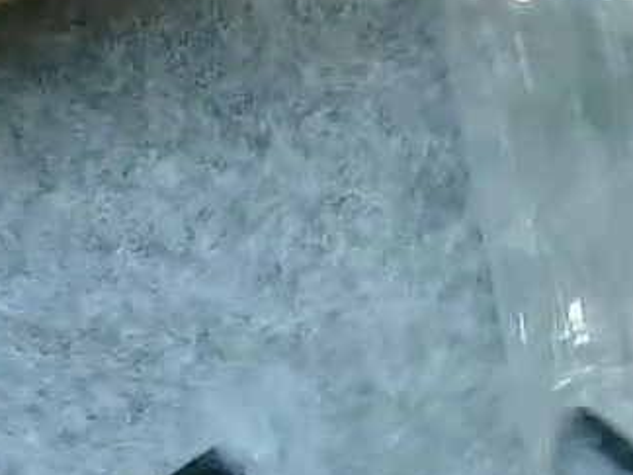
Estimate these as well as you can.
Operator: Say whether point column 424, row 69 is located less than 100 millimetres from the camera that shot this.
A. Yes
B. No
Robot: B
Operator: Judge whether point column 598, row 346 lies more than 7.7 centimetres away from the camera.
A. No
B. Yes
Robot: B
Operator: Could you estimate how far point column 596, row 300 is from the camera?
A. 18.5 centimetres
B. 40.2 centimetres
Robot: A
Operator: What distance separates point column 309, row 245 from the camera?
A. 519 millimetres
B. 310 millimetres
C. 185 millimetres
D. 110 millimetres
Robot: C
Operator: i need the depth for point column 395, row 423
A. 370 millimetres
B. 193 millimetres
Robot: B
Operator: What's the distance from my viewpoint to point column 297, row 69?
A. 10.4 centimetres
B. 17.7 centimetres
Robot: B
